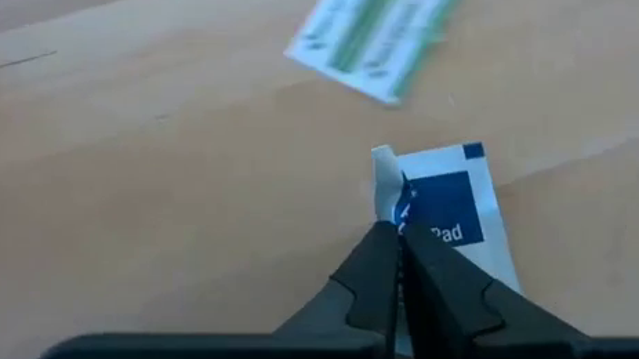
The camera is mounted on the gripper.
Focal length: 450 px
Looking through the camera, the blue-marked packet at column 457, row 213 is about 11 cm away.
Of the spot at column 612, row 305 and the spot at column 112, row 127, nearest the camera position is the spot at column 612, row 305.
Measured point to point, the blue-marked packet at column 457, row 213 and the spot at column 112, row 127 are 9 cm apart.
The spot at column 268, row 147 lies at roughly 12 cm from the camera.
The estimated depth of the spot at column 616, row 112 from the camera is 11 cm.
The camera is separated from the spot at column 174, row 289 by 11 cm.
The range from the camera to the spot at column 496, row 29 is 12 cm.
The 3D distance between the spot at column 616, row 112 and the spot at column 26, row 131 comes to 16 cm.
